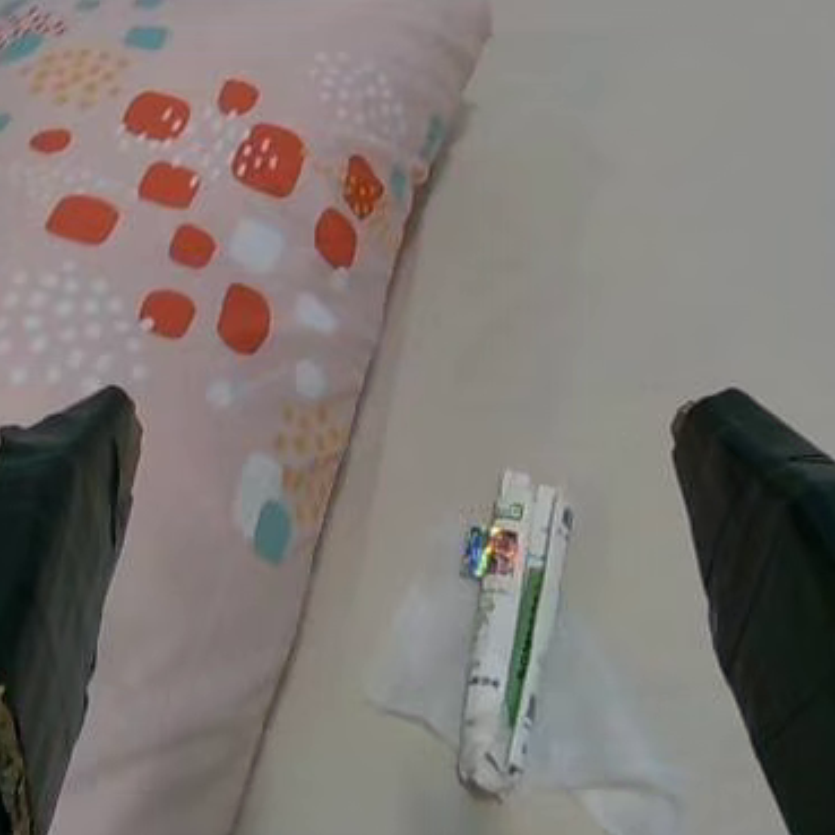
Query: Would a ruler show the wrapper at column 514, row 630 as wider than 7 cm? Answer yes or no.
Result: no
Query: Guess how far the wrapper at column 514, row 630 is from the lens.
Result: The depth is 39.1 cm.
